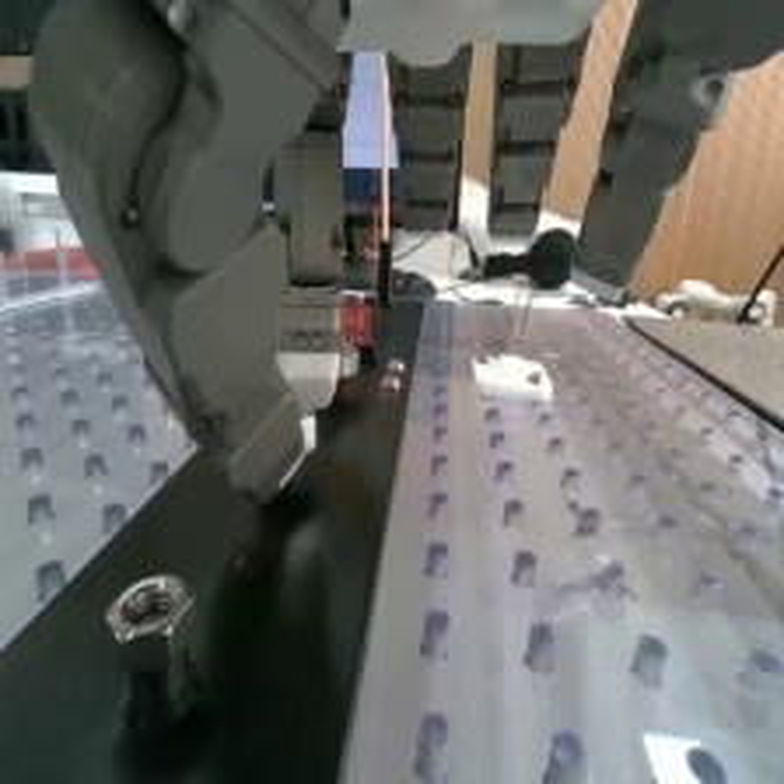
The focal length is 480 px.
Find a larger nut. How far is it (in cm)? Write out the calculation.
Pixel: (152, 621)
Endpoints: (140, 581), (170, 660)
Apparent size = sqrt((170 - 140)^2 + (660 - 581)^2) = 85 px
Actual size: about 1.4 cm
Depth = focal length * actual size / apparent size = 480 * 1.4 / 85 = 7.9 cm
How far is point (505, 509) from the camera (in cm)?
15.8
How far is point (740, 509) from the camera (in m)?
0.165
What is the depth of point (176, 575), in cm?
11.5
